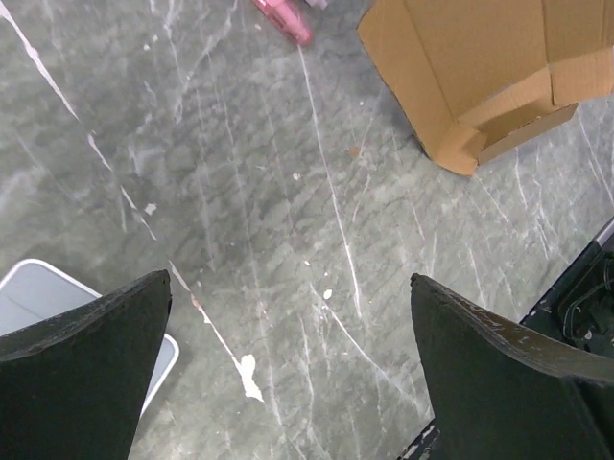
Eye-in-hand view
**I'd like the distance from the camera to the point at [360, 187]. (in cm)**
34.9 centimeters

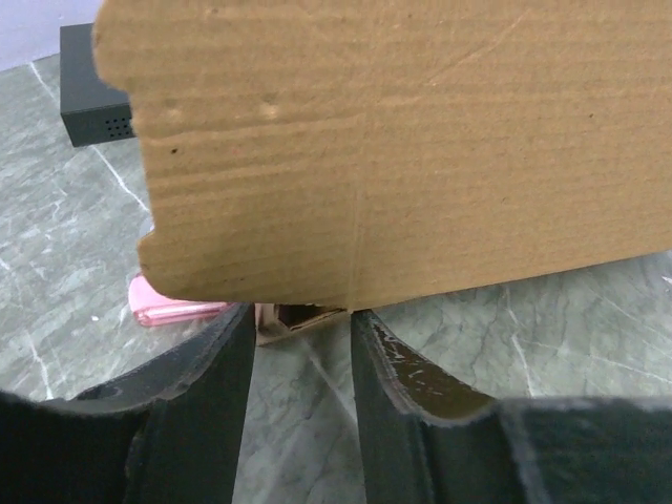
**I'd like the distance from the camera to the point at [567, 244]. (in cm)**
14.0 centimeters

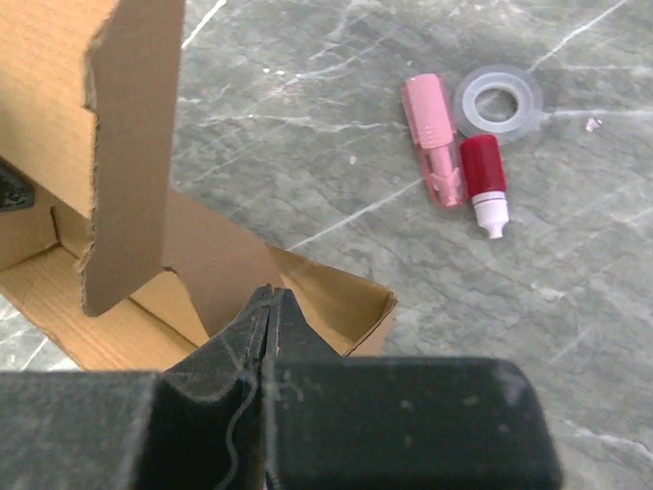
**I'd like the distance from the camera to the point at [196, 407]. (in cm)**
4.2 centimeters

